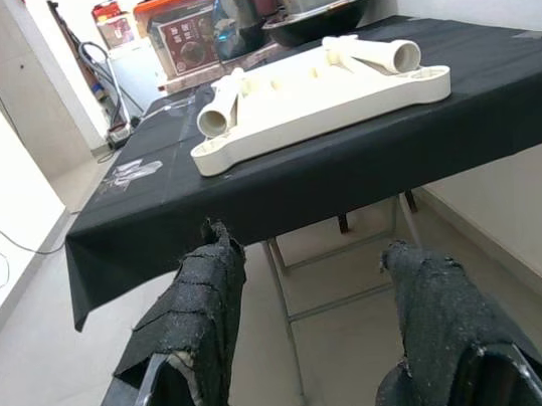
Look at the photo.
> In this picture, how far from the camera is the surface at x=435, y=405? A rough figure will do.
The depth is 0.07m.
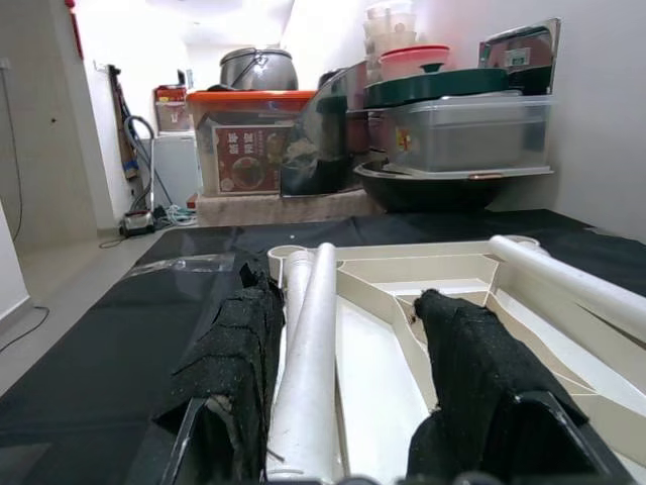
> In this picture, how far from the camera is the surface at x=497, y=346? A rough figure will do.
The depth is 0.08m.
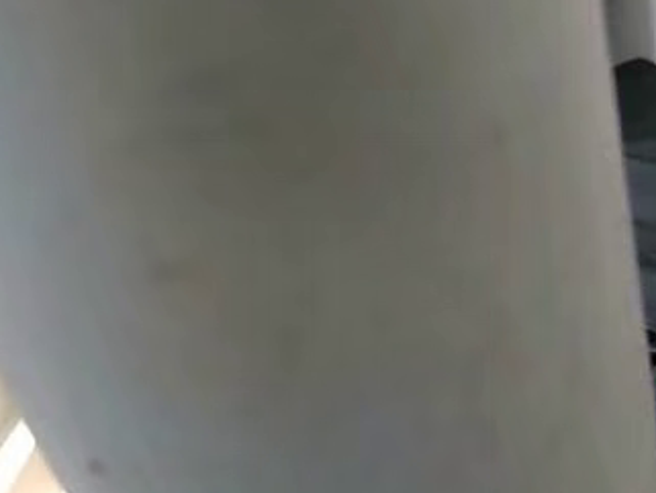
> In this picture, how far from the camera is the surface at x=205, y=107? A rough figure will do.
The depth is 0.04m.
